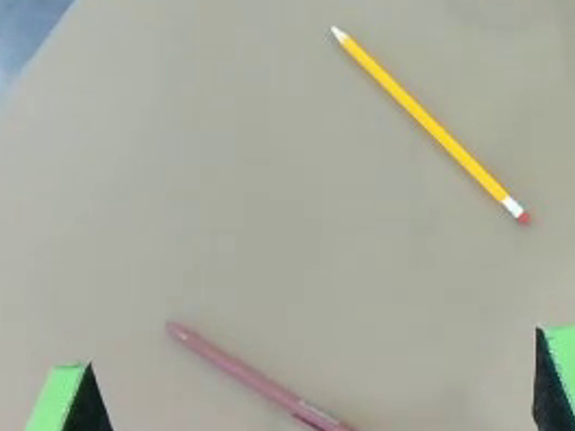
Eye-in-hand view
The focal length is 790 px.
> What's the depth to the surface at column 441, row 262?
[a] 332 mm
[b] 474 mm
[b] 474 mm
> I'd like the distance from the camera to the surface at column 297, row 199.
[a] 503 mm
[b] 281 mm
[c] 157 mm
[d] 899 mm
[a] 503 mm
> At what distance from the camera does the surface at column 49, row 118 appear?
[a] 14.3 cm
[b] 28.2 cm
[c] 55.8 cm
[c] 55.8 cm
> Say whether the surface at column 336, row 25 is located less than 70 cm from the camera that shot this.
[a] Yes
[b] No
[a] Yes
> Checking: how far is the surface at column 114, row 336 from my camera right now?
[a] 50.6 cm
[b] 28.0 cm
[a] 50.6 cm
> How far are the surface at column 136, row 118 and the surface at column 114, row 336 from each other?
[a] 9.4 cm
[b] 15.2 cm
[b] 15.2 cm
